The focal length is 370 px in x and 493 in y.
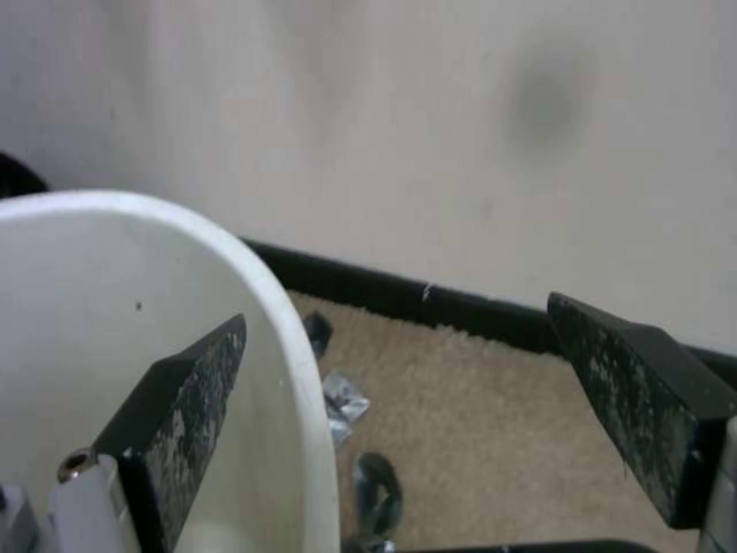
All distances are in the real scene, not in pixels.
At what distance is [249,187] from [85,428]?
0.957ft

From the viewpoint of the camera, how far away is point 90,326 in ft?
0.666

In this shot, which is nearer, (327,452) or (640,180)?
(327,452)

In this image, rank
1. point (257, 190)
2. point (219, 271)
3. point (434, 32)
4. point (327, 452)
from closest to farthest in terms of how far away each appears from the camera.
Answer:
point (327, 452), point (219, 271), point (434, 32), point (257, 190)

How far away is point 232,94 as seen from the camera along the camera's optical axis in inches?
16.10

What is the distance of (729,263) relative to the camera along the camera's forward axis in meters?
0.348

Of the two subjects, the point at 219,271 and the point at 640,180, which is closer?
the point at 219,271

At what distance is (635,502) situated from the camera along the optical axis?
0.368 meters

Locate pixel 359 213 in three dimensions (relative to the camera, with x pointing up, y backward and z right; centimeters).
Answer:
(5.9, -44.6, -0.9)

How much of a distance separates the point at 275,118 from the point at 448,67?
0.191 m

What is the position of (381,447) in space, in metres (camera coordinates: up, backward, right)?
(-0.137, -0.405, 0.016)

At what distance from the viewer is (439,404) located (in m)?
0.431

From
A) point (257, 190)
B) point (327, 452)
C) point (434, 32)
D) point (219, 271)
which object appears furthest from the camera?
point (257, 190)

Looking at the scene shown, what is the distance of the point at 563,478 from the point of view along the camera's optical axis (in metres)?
0.383

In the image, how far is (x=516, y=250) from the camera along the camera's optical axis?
1.338ft

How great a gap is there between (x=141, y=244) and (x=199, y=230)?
0.034 metres

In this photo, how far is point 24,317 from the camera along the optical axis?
19.1cm

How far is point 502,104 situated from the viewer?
0.331 metres

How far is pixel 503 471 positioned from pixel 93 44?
565 mm

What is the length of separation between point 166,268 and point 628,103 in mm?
351

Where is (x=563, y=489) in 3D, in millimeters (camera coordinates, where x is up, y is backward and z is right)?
(-160, -376, 200)

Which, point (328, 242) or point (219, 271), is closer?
point (219, 271)

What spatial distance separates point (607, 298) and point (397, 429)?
0.254 m
